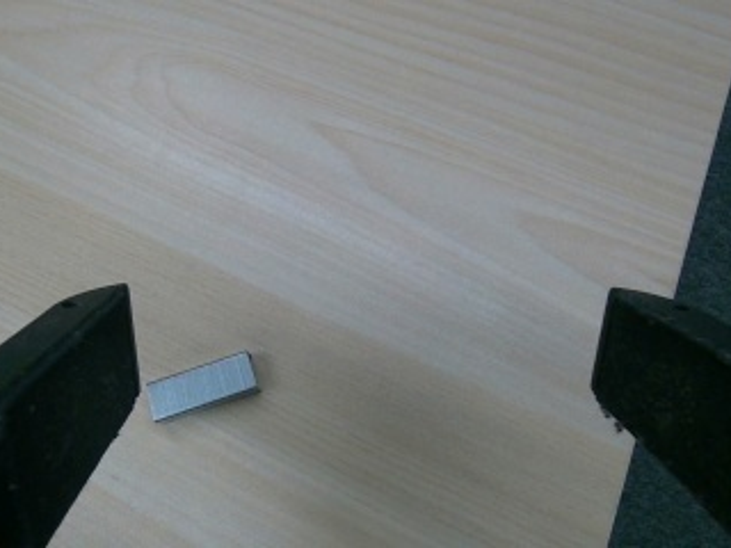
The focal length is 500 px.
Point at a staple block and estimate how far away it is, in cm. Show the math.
Pixel: (202, 384)
Edges: (149, 402), (254, 370)
Size in the image = sqrt((254 - 149)^2 + (402 - 370)^2) = 110 px
Real size: about 3.4 cm
Depth = focal length * real size / size in the image = 500 * 3.4 / 110 = 15.5 cm
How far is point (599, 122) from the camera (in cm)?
18.9
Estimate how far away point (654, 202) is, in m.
0.178
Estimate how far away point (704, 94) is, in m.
0.191
